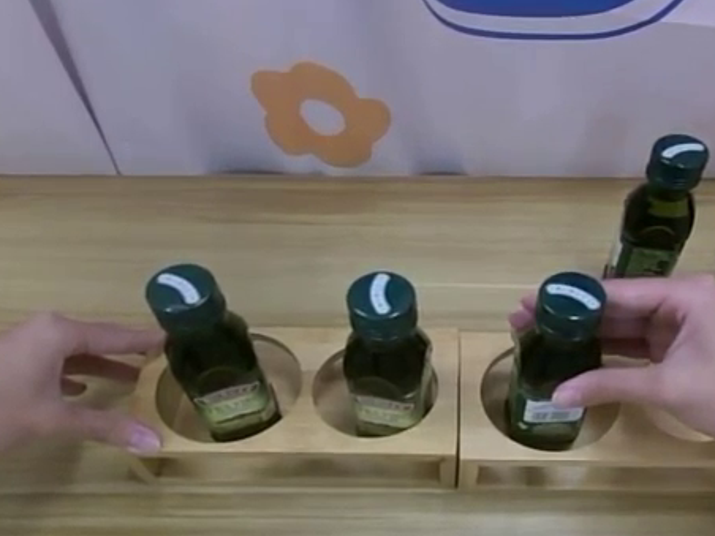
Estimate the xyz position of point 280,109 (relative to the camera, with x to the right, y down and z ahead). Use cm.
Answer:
(-5.5, -12.9, 58.3)

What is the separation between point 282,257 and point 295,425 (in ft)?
0.61

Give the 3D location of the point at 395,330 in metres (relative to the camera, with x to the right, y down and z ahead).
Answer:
(0.018, 0.032, 0.352)

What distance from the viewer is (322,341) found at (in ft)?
1.46

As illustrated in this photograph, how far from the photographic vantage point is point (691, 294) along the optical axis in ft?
1.09

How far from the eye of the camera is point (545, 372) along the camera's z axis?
0.37 metres

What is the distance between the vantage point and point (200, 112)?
0.60 meters

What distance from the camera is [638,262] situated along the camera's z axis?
46.2cm

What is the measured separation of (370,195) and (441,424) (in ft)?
0.87

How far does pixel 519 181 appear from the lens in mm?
610

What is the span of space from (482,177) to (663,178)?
0.21 metres

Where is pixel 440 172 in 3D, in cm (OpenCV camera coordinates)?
(6.8, -8.5, 62.0)

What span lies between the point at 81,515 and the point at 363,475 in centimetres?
16.1

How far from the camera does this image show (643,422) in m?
0.39

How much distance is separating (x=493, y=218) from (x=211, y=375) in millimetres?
280

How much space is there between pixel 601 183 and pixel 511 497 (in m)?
0.31

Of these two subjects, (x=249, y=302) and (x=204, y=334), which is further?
(x=249, y=302)

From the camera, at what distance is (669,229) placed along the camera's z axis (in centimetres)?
43.6

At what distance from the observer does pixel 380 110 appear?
56.7 centimetres

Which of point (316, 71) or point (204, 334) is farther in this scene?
point (316, 71)
